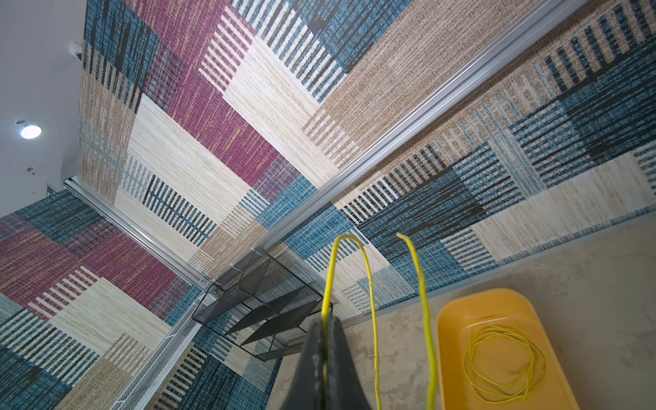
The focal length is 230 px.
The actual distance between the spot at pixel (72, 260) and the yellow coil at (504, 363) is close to 43.4 inches.
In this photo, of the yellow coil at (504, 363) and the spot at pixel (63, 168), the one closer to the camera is the yellow coil at (504, 363).
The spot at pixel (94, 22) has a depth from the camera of 17.9 inches.
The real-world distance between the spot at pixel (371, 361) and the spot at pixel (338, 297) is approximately 7.9 inches.
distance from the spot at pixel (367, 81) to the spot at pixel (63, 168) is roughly 36.7 inches
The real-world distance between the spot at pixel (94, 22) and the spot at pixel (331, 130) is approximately 20.0 inches.
